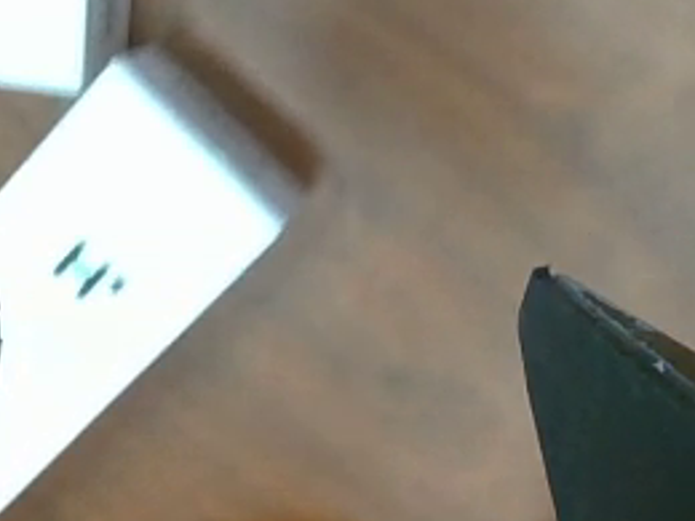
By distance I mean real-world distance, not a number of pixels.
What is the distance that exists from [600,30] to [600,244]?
5.4 centimetres

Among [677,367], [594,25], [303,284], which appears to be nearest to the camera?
[677,367]

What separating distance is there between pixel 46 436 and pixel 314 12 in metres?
0.13

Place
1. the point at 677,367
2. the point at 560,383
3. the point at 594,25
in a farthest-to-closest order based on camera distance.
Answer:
the point at 594,25
the point at 560,383
the point at 677,367

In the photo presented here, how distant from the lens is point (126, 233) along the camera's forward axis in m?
0.25

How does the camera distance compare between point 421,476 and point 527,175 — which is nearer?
point 527,175

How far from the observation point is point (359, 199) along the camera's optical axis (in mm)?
277

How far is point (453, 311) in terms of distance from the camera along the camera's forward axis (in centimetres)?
28.3

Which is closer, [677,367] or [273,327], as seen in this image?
[677,367]

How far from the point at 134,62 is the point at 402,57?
6.7 centimetres

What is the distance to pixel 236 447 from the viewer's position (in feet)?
1.00

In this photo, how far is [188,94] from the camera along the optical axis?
0.26m

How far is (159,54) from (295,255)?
64mm

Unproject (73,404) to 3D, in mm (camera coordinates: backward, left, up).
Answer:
(-266, 70, -36)

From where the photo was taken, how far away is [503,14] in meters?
0.26

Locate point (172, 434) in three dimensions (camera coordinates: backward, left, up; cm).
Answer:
(-30.5, 5.1, -5.0)

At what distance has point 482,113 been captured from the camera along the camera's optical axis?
26.6cm

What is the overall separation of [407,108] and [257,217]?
2.02 inches

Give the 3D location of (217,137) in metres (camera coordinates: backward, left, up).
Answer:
(-0.253, 0.032, 0.030)

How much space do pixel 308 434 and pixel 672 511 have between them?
205 mm

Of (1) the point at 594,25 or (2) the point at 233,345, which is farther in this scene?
(2) the point at 233,345

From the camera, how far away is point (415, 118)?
268 millimetres

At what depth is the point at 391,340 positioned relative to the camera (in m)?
0.29
